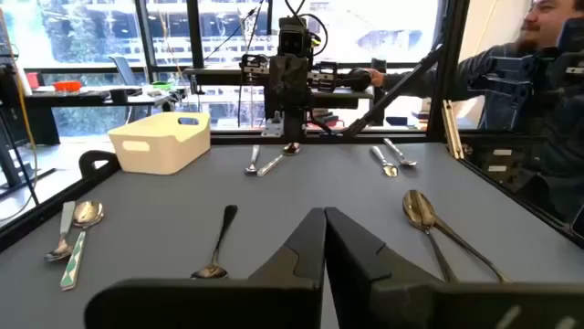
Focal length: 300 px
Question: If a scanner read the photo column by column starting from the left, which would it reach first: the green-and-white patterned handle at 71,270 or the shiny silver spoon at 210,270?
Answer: the green-and-white patterned handle

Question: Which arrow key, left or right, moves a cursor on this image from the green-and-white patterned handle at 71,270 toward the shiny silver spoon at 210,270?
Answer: right

